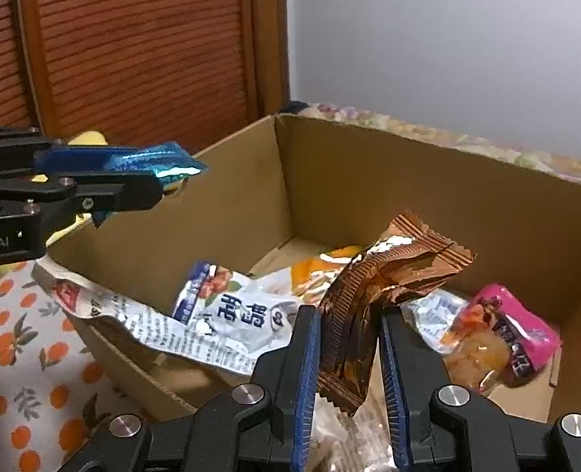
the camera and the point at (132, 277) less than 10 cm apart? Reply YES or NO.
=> NO
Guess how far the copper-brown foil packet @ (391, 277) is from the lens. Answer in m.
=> 0.114 m
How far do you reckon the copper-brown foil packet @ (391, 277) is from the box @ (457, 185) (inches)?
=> 7.5 in
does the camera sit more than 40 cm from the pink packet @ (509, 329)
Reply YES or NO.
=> NO
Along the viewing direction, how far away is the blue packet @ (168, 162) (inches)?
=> 7.9 in
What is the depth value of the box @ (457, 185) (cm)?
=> 27.5 cm
